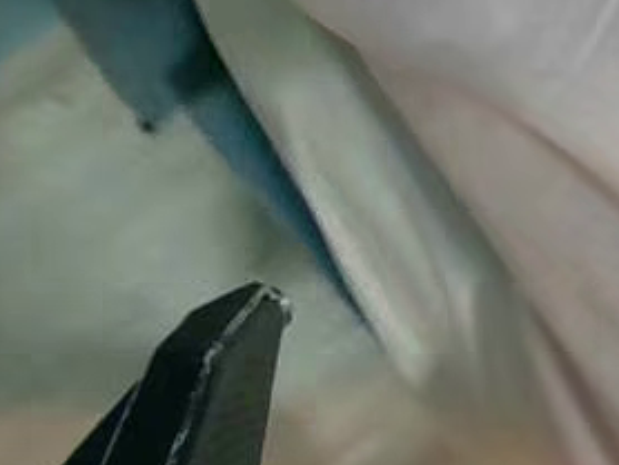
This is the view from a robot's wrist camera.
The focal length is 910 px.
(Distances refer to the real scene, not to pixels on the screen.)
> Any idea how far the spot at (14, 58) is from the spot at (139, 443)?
86.7 centimeters
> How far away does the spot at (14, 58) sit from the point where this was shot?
89.1 centimeters
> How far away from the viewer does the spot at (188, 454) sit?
8.2 centimeters
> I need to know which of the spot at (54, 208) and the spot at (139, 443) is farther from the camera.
The spot at (54, 208)
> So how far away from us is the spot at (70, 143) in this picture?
90.5 centimeters
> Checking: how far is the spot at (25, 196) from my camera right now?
90.9 centimeters
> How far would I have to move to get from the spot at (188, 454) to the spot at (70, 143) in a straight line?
85.7 centimeters
